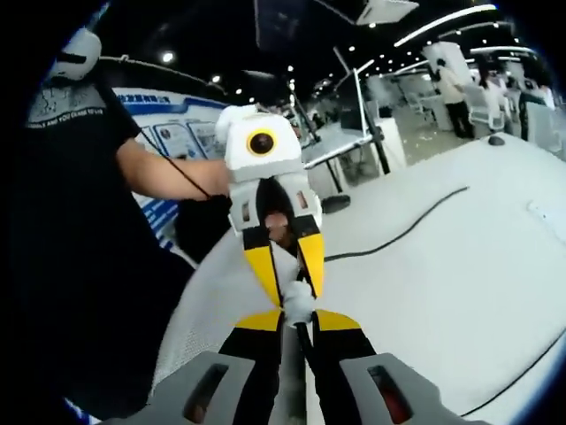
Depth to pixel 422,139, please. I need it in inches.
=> Pixel 422,139 sits 103 in from the camera.
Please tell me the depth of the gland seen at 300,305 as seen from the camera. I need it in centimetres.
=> The depth of the gland seen at 300,305 is 11 cm.
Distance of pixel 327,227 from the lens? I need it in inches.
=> Looking through the camera, pixel 327,227 is about 20 in away.
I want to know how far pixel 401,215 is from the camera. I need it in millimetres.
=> From the viewpoint of this photo, pixel 401,215 is 396 mm away.
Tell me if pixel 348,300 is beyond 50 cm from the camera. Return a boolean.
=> False
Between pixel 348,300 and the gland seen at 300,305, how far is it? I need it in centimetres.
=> The Euclidean distance from the gland seen at 300,305 to pixel 348,300 measures 21 cm.
